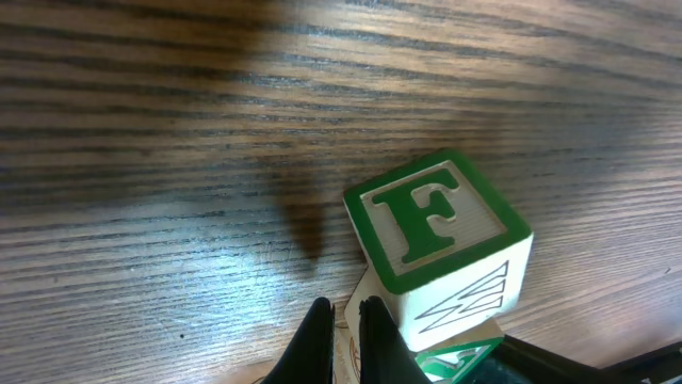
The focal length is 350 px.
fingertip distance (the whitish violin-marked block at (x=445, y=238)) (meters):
0.041
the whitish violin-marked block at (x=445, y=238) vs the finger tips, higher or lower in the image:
higher
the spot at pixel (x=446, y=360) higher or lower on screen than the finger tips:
lower
